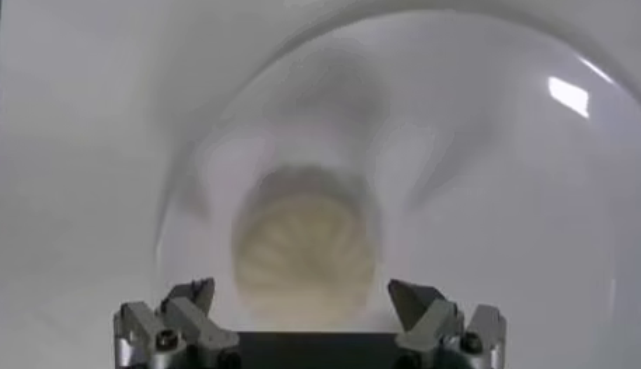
1. I need to know which is nearer the camera, the pleated baozi located at (305, 256) or the surface at (432, 244). Tell me briefly.
Should be the pleated baozi located at (305, 256).
2. Between the surface at (254, 264) and the surface at (574, 286), which is further from where the shot was taken? Tell me briefly.
The surface at (574, 286).
3. I need to know which of the surface at (320, 233) and the surface at (369, 319) is farther from the camera. Tell me briefly.
The surface at (369, 319), by depth.
4. Depth to the surface at (366, 296), please. Tell me briefly.
Close to 25.4 cm.
5. Compute the depth of the surface at (330, 34) in camera coordinates. Tell me briefly.
25.8 cm from the camera.
